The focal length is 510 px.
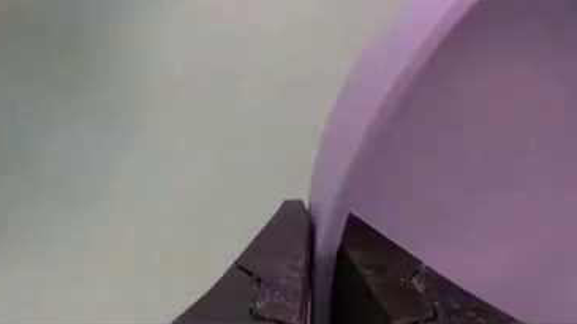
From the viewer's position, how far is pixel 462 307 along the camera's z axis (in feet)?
0.21

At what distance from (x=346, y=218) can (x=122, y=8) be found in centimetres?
35.3

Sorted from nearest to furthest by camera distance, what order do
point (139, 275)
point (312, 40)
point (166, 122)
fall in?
point (139, 275)
point (166, 122)
point (312, 40)

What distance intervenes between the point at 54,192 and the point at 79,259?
0.05m

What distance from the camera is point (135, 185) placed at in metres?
0.34

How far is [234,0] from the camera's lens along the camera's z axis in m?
0.41

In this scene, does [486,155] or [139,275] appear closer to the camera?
[486,155]

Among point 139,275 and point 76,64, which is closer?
point 139,275

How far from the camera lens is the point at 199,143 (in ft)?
1.18

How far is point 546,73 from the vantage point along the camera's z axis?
12.6 centimetres

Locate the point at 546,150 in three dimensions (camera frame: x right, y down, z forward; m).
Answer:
(0.067, -0.003, 0.137)

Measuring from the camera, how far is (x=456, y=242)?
13.4 cm

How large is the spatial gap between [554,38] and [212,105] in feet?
0.91

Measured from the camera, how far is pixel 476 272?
0.14 m

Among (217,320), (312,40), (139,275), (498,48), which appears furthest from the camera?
(312,40)

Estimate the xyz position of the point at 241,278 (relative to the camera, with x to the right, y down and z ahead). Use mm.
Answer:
(-7, 16, 71)

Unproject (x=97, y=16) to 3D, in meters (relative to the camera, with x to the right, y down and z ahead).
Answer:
(-0.149, -0.113, 0.385)

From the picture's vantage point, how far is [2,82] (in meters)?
0.35

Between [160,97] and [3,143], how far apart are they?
109 millimetres

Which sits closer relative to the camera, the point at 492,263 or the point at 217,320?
the point at 217,320

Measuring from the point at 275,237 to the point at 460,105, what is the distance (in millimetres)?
60

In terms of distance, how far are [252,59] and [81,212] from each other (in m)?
0.17

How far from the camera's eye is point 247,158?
36.1 cm
